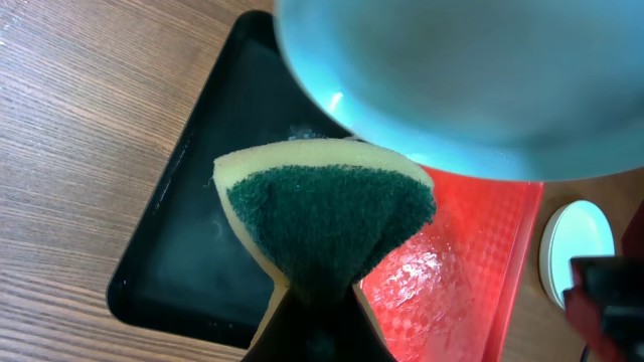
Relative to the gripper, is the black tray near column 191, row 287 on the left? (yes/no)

yes

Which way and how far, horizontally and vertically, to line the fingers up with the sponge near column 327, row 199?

right by 2 millimetres / up by 34 millimetres

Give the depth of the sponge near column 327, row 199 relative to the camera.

79 millimetres

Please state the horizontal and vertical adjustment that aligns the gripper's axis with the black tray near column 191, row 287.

left by 114 millimetres / down by 135 millimetres

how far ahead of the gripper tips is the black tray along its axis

143 millimetres

